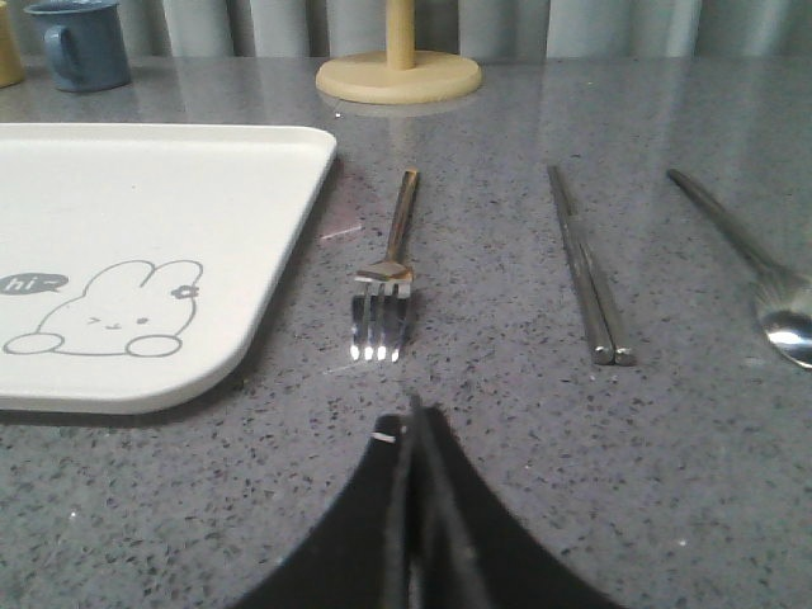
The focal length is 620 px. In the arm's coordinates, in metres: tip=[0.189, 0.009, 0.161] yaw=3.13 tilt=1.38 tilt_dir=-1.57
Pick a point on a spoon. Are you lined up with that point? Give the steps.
Spoon: pixel (761, 281)
Where the gripper would land if it went straight down: below the picture
Error right in the picture ≈ 0.147 m
Error up in the picture ≈ 0.151 m
Picture right, in the arm's axes = (cos(yaw), sin(yaw)) = (cos(3.13), sin(3.13)) = (-1.000, 0.012)
Picture up, in the arm's axes = (-sin(yaw), cos(yaw)) = (-0.012, -1.000)
Move = error right · picture right + error up · picture up = 0.147 · (-1.000, 0.012) + 0.151 · (-0.012, -1.000) = (-0.149, -0.149) m
Target = tip + move = (0.189, 0.009) + (-0.149, -0.149) = (0.040, -0.140) m
Distance to move = √((-0.149)² + (-0.149)²) = 0.211 m
Lined up (within 0.02 m)? 0.211 ≥ 0.02, so no
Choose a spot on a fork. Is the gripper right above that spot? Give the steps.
Fork: pixel (387, 272)
Where the gripper would land if it went straight down: below the picture
Error right in the picture ≈ -0.011 m
Error up in the picture ≈ 0.128 m
Picture right, in the arm's axes = (cos(yaw), sin(yaw)) = (cos(3.13), sin(3.13)) = (-1.000, 0.012)
Picture up, in the arm's axes = (-sin(yaw), cos(yaw)) = (-0.012, -1.000)
Move = error right · picture right + error up · picture up = -0.011 · (-1.000, 0.012) + 0.128 · (-0.012, -1.000) = (0.009, -0.128) m
Target = tip + move = (0.189, 0.009) + (0.009, -0.128) = (0.198, -0.119) m
Distance to move = √(0.009² + (-0.128)²) = 0.128 m
Lined up (within 0.02 m)? 0.128 ≥ 0.02, so no
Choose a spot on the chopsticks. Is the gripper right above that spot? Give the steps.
Chopsticks: pixel (586, 272)
Where the gripper would land if it went straight down: below the picture
Error right in the picture ≈ 0.074 m
Error up in the picture ≈ 0.156 m
Picture right, in the arm's axes = (cos(yaw), sin(yaw)) = (cos(3.13), sin(3.13)) = (-1.000, 0.012)
Picture up, in the arm's axes = (-sin(yaw), cos(yaw)) = (-0.012, -1.000)
Move = error right · picture right + error up · picture up = 0.074 · (-1.000, 0.012) + 0.156 · (-0.012, -1.000) = (-0.076, -0.155) m
Target = tip + move = (0.189, 0.009) + (-0.076, -0.155) = (0.113, -0.146) m
Distance to move = √((-0.076)² + (-0.155)²) = 0.173 m
Lined up (within 0.02 m)? 0.173 ≥ 0.02, so no
